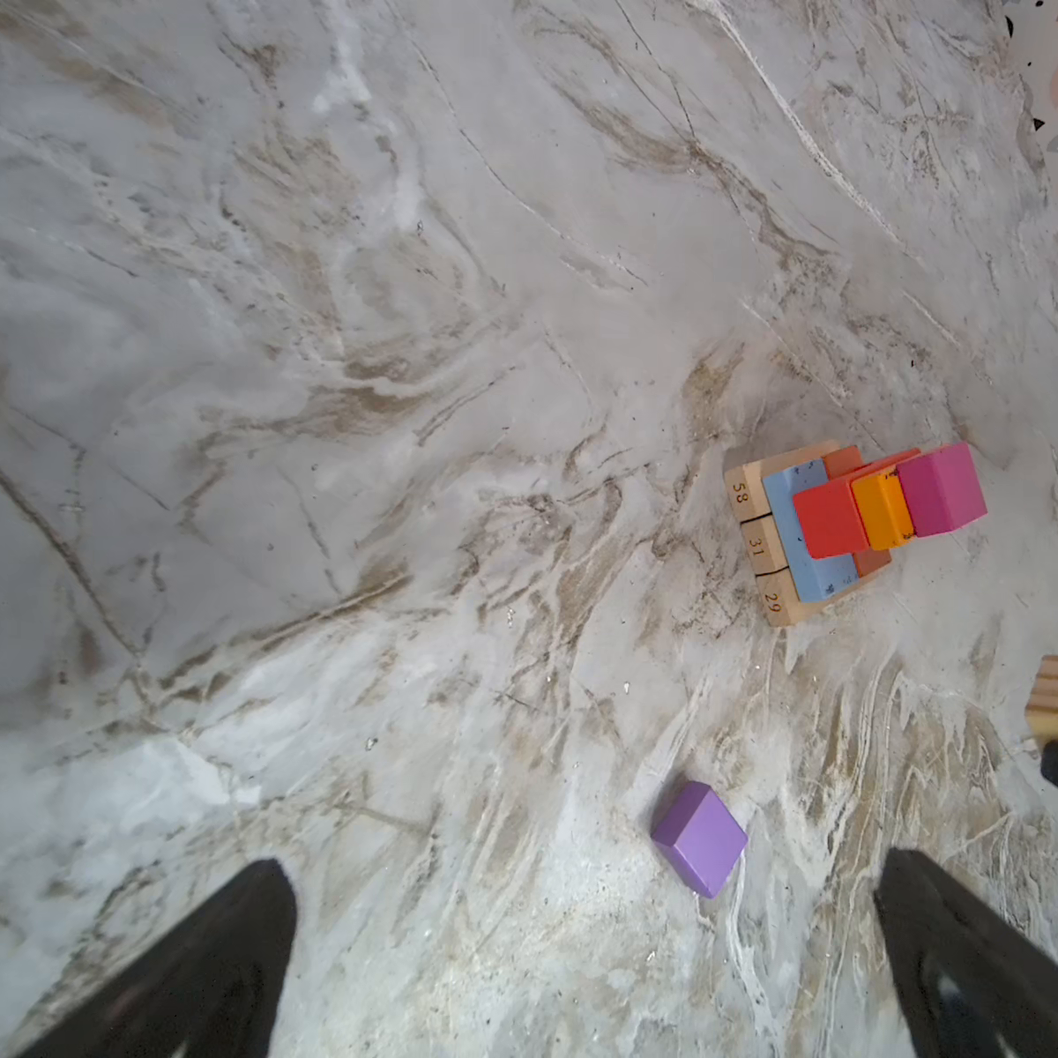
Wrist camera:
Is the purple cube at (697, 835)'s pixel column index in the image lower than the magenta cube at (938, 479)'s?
yes
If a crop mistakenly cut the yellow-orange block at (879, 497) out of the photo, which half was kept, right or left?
left
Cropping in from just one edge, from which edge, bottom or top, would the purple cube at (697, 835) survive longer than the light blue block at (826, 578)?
top
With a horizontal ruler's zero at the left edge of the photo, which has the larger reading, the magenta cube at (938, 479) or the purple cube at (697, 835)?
the magenta cube
